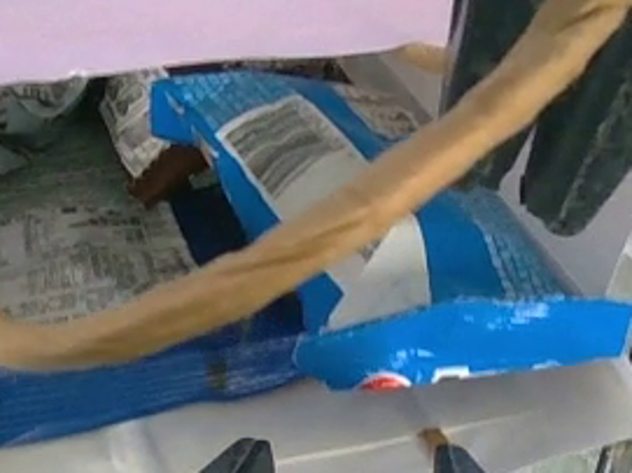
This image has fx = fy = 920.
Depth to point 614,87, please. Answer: 0.067 m.
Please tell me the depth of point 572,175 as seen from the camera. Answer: 0.075 m.
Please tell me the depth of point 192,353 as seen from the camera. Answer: 0.181 m.
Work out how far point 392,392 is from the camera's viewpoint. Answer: 0.187 m.
